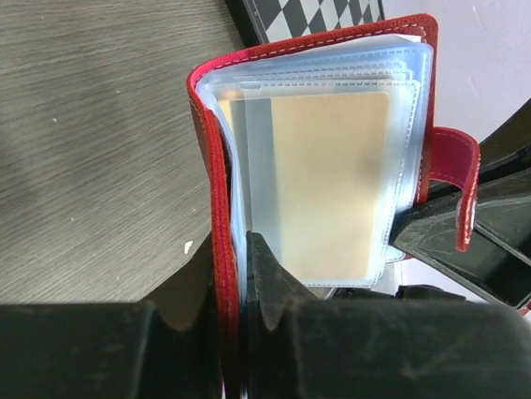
The gripper needs to line up with the red cover at 451,153; what side-to-side move does that take? Report lengths in centimeters. Just the number. Use signs: + is right.
8.2

Determine if the end effector, advanced 1 cm along its pointing direction, would still be short of the red cover at 451,153.
yes

